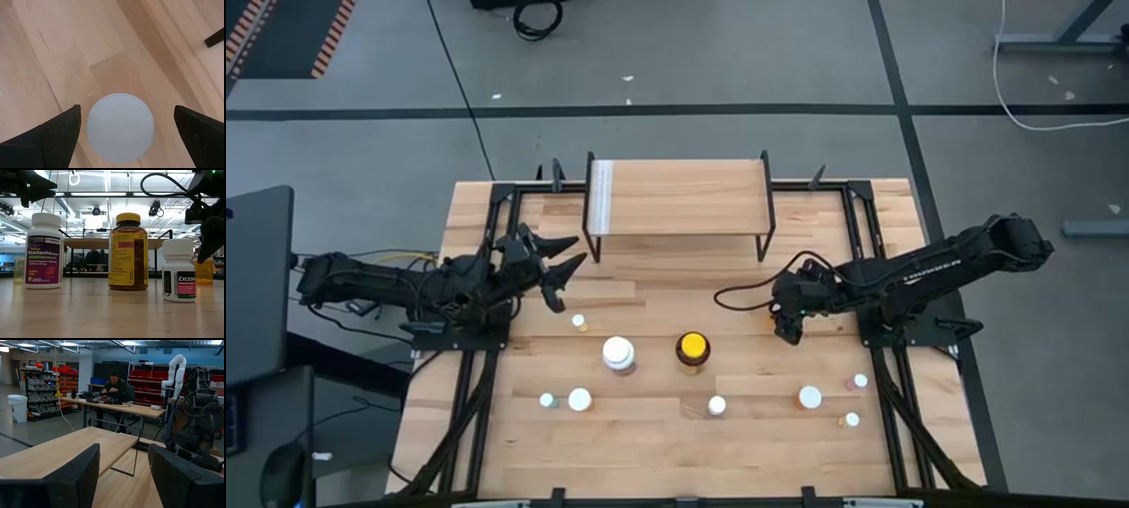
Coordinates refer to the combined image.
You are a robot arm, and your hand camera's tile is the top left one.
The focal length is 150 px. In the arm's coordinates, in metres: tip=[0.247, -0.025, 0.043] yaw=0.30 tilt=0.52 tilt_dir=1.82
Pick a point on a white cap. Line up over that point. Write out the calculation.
White cap: at (120, 127)
Going straight down, the gripper lands at: (130, 110)
Gap right in the picture ≈ -0.008 m
Gap up in the picture ≈ -0.012 m
Picture right, in the arm's axes = (cos(yaw), sin(yaw)) = (cos(0.30), sin(0.30)) = (0.955, 0.296)
Picture up, in the arm's axes = (-sin(yaw), cos(yaw)) = (-0.296, 0.955)
Move = gap right · picture right + gap up · picture up = -0.008 · (0.955, 0.296) + (-0.012) · (-0.296, 0.955) = (-0.004, -0.014) m
Goal = tip + move = (0.247, -0.025) + (-0.004, -0.014) = (0.243, -0.039) m
Length of the move = √((-0.004)² + (-0.014)²) = 0.015 m
Lined up before moving (within 0.02 m)? 0.015 < 0.02, so yes
